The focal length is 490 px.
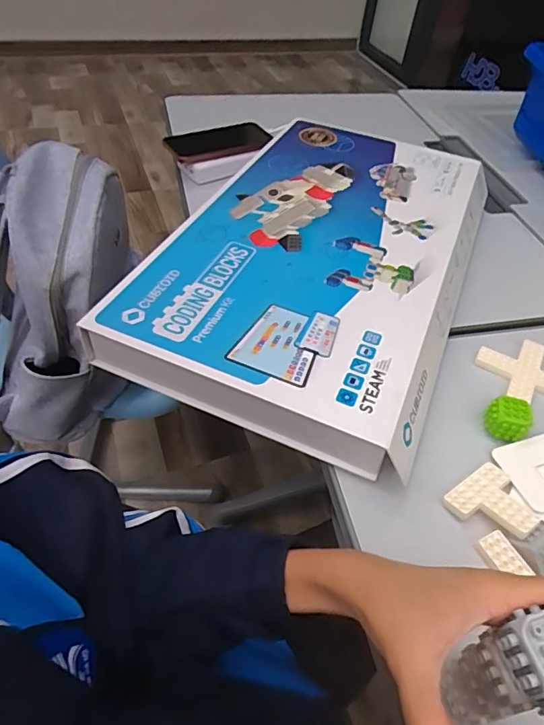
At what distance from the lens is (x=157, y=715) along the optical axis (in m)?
0.348

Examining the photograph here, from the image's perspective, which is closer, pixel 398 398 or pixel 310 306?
pixel 398 398

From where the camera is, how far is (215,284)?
501mm

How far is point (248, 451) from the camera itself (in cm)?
111.5

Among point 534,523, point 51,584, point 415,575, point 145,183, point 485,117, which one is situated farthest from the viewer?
point 145,183

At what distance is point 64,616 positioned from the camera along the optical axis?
1.011 feet

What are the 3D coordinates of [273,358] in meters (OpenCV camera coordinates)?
(0.002, -0.003, 0.439)

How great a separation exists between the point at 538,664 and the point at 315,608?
13.1cm

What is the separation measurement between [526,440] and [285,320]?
25.5cm

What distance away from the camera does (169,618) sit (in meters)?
0.327

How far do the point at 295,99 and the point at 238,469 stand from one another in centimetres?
80.1

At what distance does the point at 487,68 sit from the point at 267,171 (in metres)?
1.863

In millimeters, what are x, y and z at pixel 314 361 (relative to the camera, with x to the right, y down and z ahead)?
(38, -1, 442)

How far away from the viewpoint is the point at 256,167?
0.673m

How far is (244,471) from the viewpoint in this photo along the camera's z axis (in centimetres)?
111.3

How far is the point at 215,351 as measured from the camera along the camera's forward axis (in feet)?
1.439

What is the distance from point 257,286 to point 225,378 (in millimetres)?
132

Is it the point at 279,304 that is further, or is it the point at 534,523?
the point at 279,304

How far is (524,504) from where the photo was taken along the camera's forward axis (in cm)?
41.5

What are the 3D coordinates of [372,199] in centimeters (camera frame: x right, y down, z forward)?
(13.2, -21.5, 64.1)

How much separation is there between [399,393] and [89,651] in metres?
0.298

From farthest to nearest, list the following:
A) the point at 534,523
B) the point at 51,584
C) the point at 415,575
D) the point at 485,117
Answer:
the point at 485,117 > the point at 534,523 > the point at 51,584 > the point at 415,575

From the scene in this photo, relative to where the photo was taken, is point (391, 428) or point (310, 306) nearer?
point (391, 428)
